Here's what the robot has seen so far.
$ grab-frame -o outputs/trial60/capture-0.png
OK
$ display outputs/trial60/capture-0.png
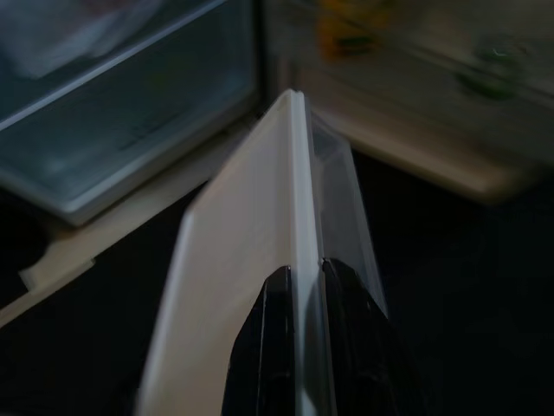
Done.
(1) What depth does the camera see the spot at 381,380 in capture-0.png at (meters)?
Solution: 0.064 m.
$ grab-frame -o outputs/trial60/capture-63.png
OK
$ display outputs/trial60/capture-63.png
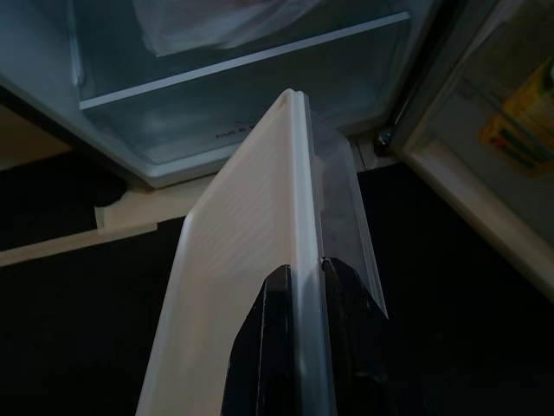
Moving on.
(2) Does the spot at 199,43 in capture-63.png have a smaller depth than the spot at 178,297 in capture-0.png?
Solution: No.
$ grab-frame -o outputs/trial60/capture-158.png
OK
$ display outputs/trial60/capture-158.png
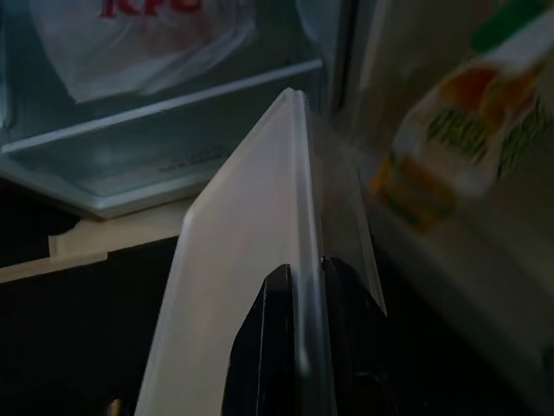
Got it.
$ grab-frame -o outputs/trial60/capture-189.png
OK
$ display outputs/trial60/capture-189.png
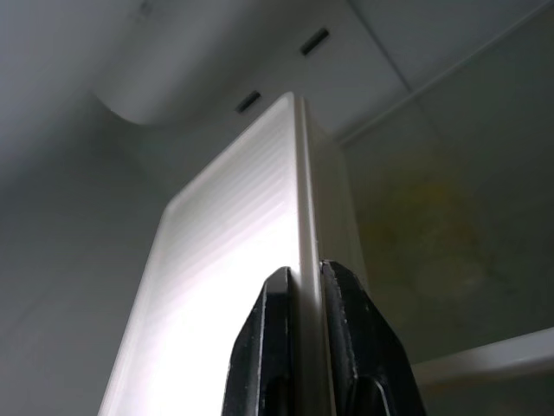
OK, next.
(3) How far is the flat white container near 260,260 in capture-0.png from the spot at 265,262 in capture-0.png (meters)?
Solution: 0.005 m.
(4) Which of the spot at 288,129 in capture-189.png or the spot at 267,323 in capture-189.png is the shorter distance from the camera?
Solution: The spot at 267,323 in capture-189.png.
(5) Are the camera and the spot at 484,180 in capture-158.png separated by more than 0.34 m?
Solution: No.
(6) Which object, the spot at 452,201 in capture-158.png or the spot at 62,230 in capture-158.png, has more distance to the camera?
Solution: The spot at 62,230 in capture-158.png.
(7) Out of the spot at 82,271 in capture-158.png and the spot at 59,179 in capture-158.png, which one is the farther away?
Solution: The spot at 82,271 in capture-158.png.
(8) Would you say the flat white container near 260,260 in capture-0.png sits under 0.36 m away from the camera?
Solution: Yes.
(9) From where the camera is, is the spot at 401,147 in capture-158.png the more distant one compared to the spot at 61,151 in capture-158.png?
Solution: No.
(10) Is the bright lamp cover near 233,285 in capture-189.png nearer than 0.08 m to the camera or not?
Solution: No.
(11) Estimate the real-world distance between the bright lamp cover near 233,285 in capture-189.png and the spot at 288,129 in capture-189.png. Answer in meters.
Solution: 0.076 m.
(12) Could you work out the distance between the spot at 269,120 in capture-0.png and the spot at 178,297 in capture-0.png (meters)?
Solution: 0.151 m.
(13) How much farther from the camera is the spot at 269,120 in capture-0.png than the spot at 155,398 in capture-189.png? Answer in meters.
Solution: 0.061 m.
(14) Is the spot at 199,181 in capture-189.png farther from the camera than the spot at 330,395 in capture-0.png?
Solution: Yes.
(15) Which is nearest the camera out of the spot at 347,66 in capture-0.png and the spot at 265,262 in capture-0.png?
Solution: The spot at 265,262 in capture-0.png.
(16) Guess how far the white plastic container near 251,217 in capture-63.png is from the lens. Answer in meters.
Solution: 0.201 m.
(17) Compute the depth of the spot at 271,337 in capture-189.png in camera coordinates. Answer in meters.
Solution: 0.073 m.
